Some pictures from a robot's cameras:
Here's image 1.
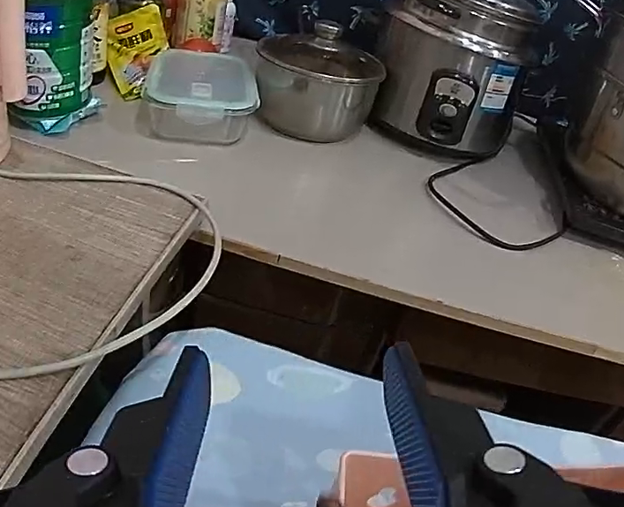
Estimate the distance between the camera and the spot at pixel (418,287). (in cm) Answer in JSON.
{"value_cm": 55.6}

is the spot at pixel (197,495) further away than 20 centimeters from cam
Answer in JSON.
{"value": true}

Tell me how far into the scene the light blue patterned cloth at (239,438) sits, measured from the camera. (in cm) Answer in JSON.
{"value_cm": 41.5}

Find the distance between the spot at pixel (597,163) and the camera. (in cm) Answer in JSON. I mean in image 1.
{"value_cm": 69.6}

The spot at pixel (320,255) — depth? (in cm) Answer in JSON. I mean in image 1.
{"value_cm": 56.3}

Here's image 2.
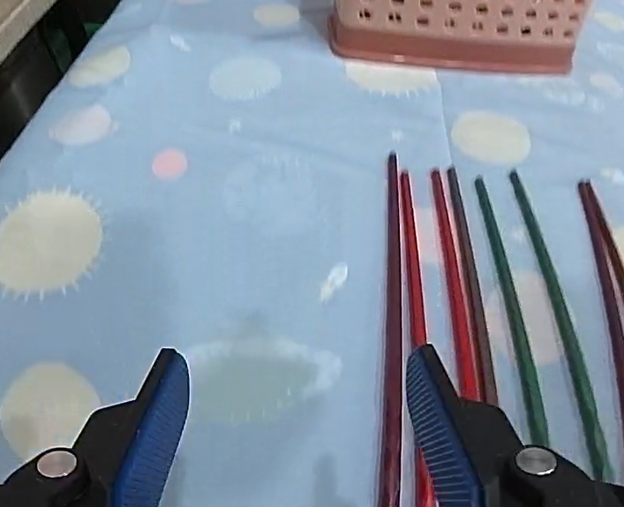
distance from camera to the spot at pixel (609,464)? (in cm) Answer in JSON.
{"value_cm": 20.0}

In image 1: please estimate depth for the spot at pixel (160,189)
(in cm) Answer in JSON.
{"value_cm": 54.8}

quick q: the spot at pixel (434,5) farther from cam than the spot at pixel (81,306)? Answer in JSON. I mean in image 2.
{"value": true}

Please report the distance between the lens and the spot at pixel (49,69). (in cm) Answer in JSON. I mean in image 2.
{"value_cm": 51.4}

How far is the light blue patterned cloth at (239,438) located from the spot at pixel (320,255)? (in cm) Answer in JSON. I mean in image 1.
{"value_cm": 21.8}

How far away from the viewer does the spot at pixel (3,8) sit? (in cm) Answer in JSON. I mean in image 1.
{"value_cm": 38.5}

